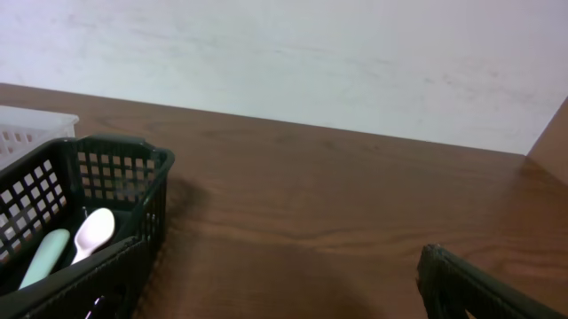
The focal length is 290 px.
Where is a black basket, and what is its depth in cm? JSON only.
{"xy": [82, 175], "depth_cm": 30.7}
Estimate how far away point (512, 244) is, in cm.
37.6
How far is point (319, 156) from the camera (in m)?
0.510
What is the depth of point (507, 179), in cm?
53.0
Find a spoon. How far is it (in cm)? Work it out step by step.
Pixel: (93, 235)
Edges: (76, 250), (112, 214)
Size in the image = sqrt((112 - 76)**2 + (250 - 214)**2) = 51 px
Real size ~ 4.8 cm
Distance from the camera = focal length * real size / size in the image = 290 * 4.8 / 51 = 27.3 cm
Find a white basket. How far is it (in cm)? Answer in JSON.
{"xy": [30, 127], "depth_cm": 31.7}
